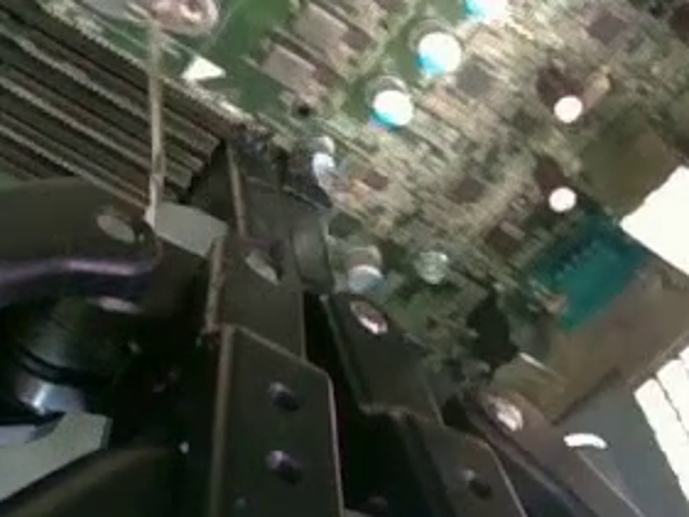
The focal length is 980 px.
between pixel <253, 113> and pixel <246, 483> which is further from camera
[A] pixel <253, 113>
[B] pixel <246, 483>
[A] pixel <253, 113>

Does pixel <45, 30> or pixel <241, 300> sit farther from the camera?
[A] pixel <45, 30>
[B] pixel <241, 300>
[A] pixel <45, 30>

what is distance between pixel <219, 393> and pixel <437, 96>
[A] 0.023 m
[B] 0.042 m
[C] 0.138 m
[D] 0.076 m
[C] 0.138 m

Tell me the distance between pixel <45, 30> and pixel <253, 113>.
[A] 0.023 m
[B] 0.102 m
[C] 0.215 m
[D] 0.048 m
[D] 0.048 m

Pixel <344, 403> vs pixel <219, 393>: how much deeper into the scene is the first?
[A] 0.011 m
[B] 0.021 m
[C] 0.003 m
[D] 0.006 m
[B] 0.021 m

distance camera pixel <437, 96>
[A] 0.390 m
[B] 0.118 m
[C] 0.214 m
[C] 0.214 m

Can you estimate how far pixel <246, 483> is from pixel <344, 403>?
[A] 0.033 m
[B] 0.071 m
[A] 0.033 m

